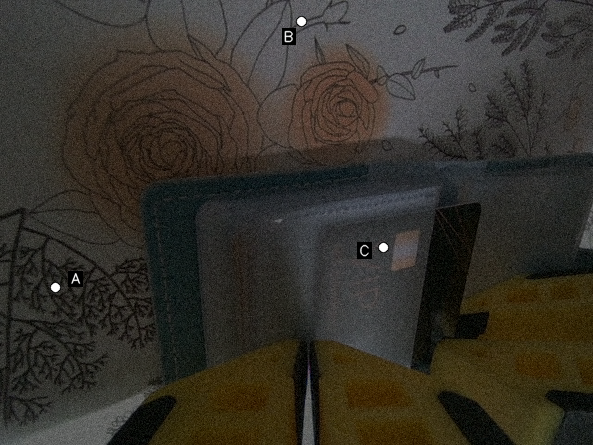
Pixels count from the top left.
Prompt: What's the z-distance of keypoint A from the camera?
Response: About 0.072 meters

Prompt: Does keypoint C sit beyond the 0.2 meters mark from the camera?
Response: No

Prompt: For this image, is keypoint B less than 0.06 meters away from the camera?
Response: No

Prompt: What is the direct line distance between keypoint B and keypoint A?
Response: About 0.077 meters

